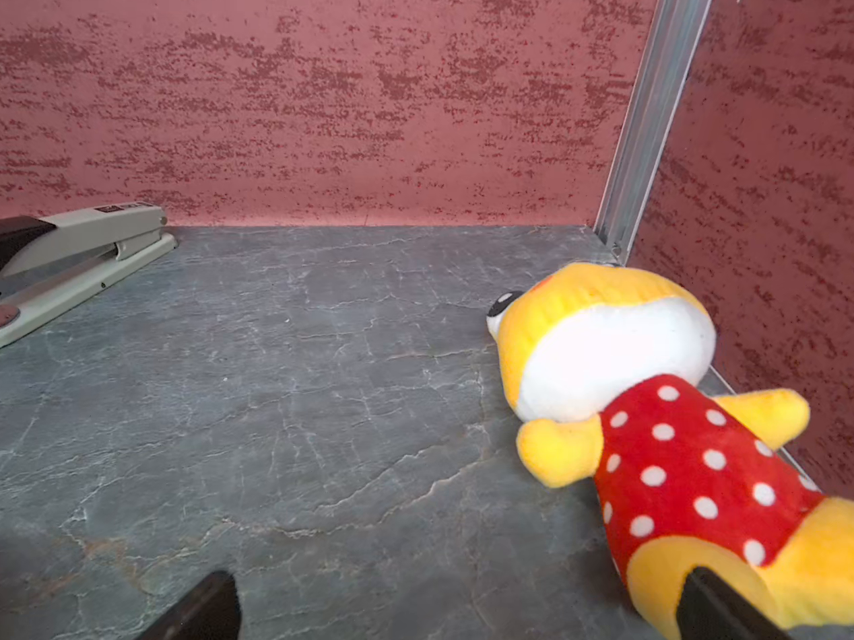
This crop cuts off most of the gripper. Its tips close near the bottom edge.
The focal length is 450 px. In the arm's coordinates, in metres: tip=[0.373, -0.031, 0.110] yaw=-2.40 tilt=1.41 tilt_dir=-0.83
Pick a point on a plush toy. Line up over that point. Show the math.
Plush toy: pixel (654, 437)
Going straight down, the gripper lands: below the image
Error right in the image ~ 0.085 m
Error up in the image ~ 0.085 m
Image right, in the arm's axes = (cos(yaw), sin(yaw)) = (cos(-2.40), sin(-2.40)) = (-0.737, -0.675)
Image up, in the arm's axes = (-sin(yaw), cos(yaw)) = (0.675, -0.737)
Move = error right * image right + error up * image up = 0.085 * (-0.737, -0.675) + 0.085 * (0.675, -0.737) = (-0.005, -0.120) m
New position = tip + move = (0.373, -0.031) + (-0.005, -0.120) = (0.368, -0.151) m
Length of the move = sqrt((-0.005)**2 + (-0.120)**2) = 0.120 m
Lined up already (within 0.02 m)? 0.120 >= 0.02, so no
